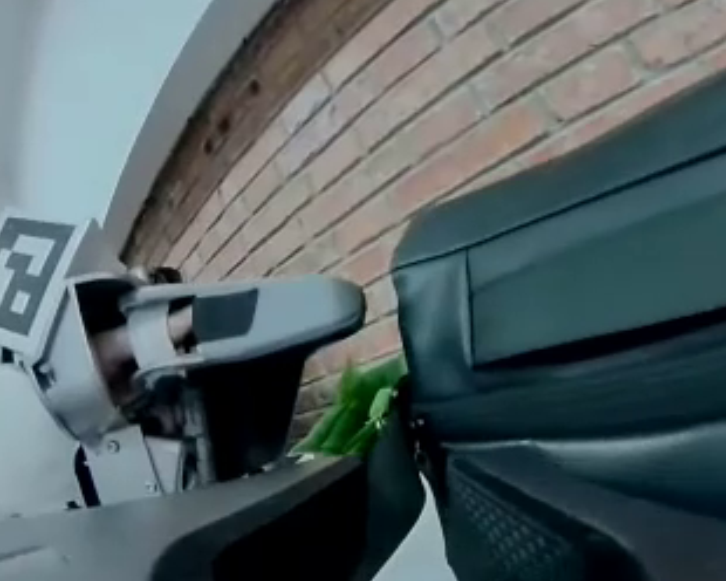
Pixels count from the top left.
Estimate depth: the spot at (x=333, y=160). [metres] I'd estimate 0.54m.
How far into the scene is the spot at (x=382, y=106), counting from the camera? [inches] Approximately 19in.
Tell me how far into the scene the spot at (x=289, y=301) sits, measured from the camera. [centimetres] The depth is 15cm.
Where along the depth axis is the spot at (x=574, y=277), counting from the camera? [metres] Approximately 0.10m.
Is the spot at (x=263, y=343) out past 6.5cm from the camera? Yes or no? yes
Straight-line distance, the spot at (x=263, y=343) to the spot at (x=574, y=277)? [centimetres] Somewhere around 12cm.
